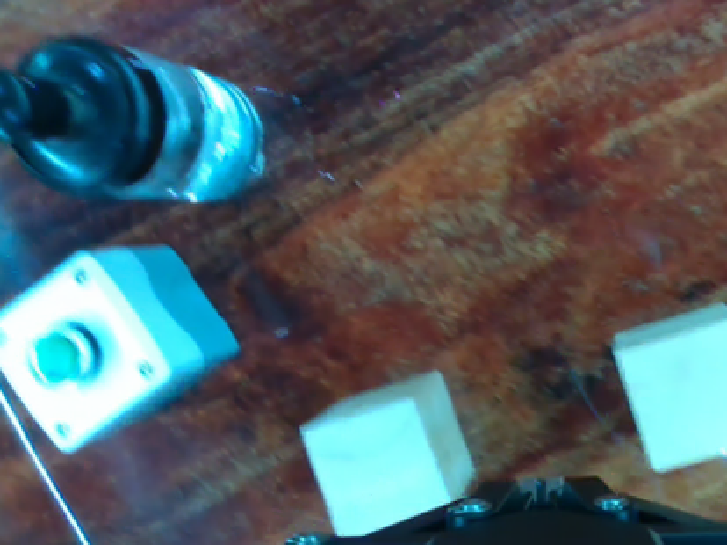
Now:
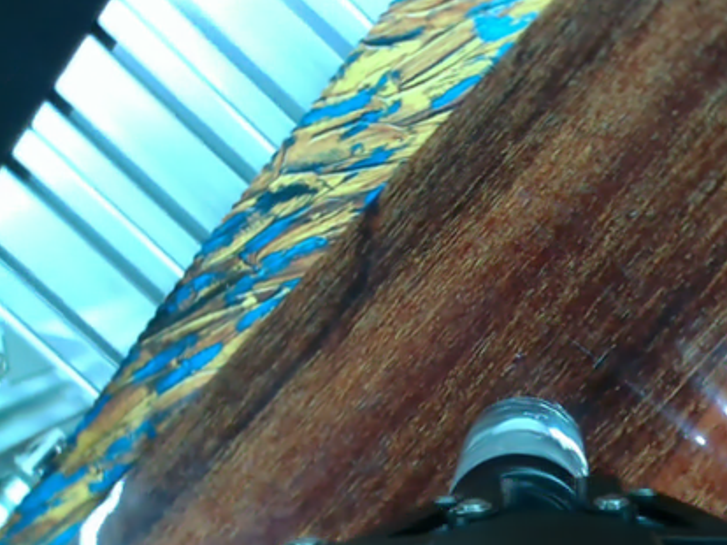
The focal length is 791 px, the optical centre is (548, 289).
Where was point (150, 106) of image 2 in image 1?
out of view
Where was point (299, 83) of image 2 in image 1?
out of view
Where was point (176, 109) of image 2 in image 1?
out of view
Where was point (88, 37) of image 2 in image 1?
out of view
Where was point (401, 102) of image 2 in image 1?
out of view
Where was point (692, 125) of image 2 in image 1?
out of view
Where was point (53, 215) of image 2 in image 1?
out of view
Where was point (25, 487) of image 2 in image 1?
out of view
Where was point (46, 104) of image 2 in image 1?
out of view
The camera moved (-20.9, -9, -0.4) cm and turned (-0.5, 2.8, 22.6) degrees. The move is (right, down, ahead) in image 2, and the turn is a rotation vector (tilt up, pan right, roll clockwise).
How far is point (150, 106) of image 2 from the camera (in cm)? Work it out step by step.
In image 1: out of view, so can't triangulate
Estimated depth ≈ 39.8 cm
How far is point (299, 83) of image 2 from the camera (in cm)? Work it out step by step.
In image 1: out of view, so can't triangulate
Estimated depth ≈ 39.7 cm
